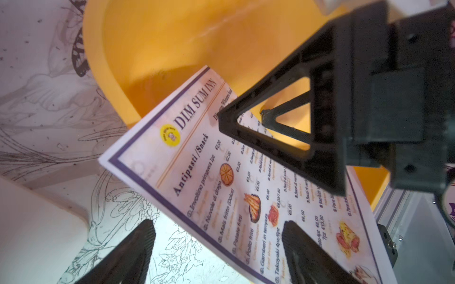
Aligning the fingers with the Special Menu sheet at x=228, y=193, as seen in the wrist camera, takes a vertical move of one centimetre up.
